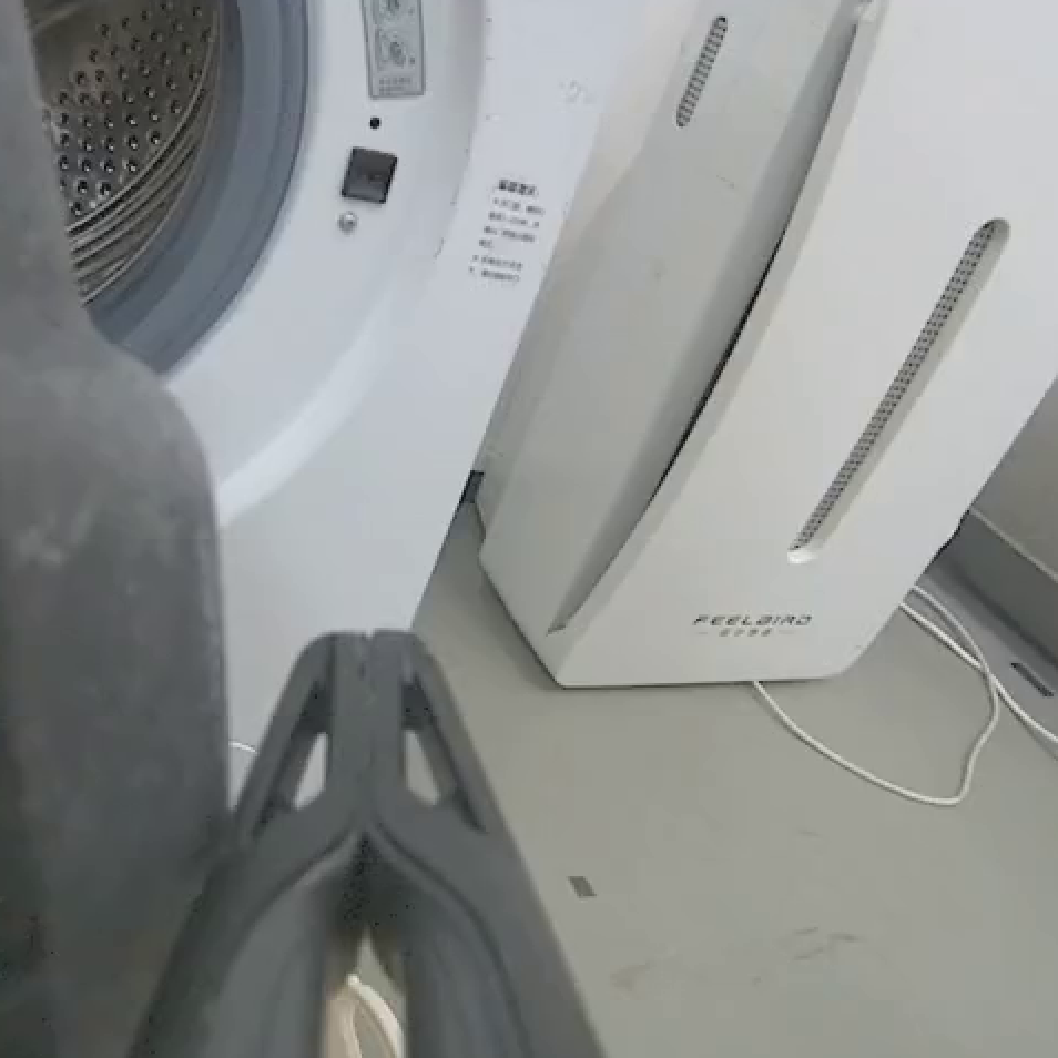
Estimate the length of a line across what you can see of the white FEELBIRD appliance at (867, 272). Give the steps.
Actual span ≈ 40.5 cm
Endpoints: (633, 155), (1057, 367)
Span in the image = sqrt((1057 - 633)^2 + (367 - 155)^2) = 474 px
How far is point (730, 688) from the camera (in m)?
1.13
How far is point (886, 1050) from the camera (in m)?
0.81
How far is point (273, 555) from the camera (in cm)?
58.9
